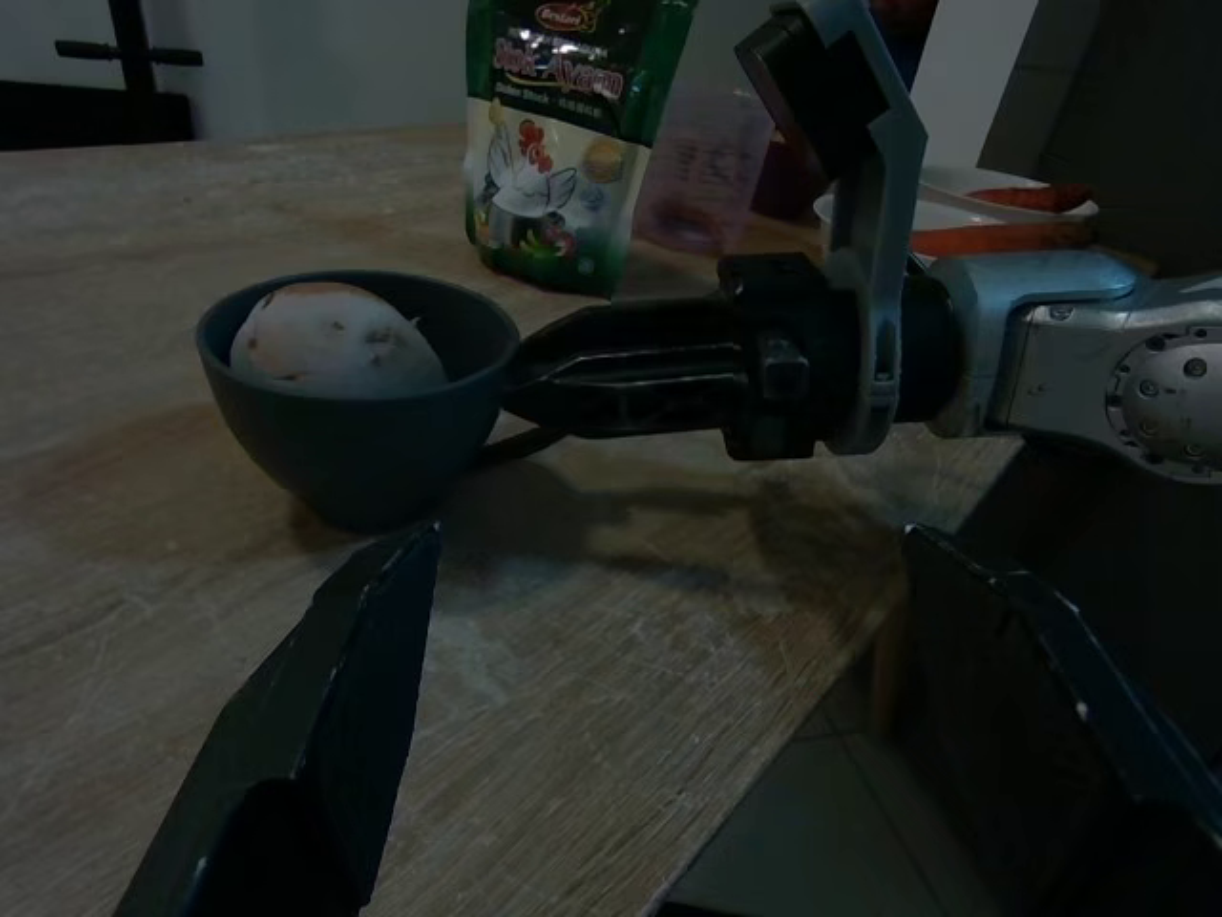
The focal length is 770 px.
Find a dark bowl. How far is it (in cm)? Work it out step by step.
Pixel: (367, 463)
Edges: (198, 350), (490, 433)
Size in pixels = sqrt((490 - 198)**2 + (433 - 350)**2) = 304 px
Actual size ~ 8.7 cm
Depth = focal length * actual size / size in pixels = 770 * 8.7 / 304 = 22.0 cm
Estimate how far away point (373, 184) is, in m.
0.62
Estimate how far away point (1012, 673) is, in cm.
7.9
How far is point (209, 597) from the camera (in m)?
0.23
